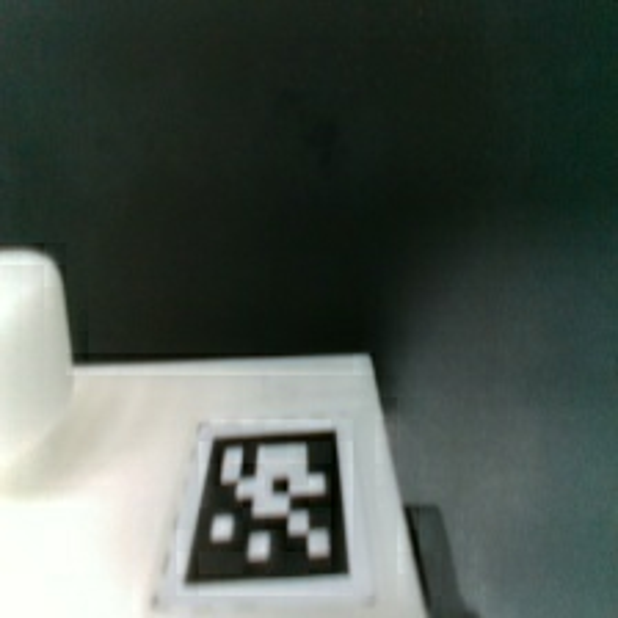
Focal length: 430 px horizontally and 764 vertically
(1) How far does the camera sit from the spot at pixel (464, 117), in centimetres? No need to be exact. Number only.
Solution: 9
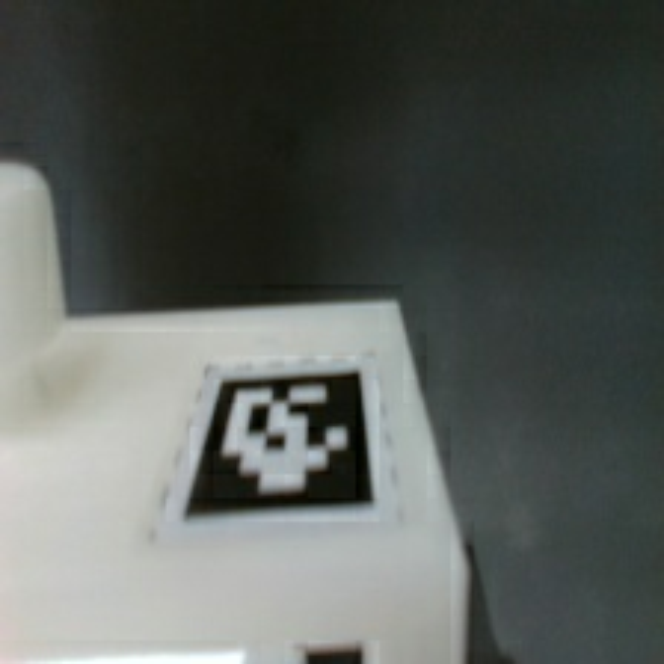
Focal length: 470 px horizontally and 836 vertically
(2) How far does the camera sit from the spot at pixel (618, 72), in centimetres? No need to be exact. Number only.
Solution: 13
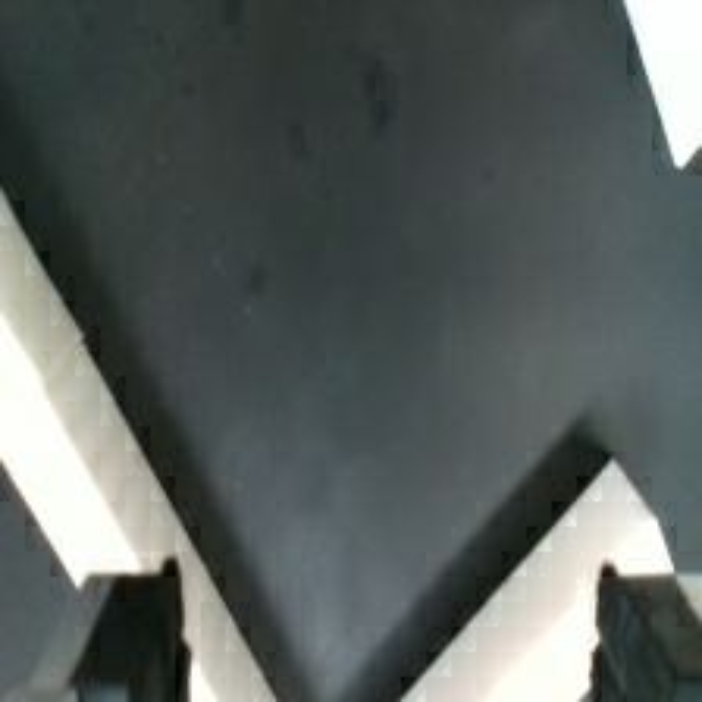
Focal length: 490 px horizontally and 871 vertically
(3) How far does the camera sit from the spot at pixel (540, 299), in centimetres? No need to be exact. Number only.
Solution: 19
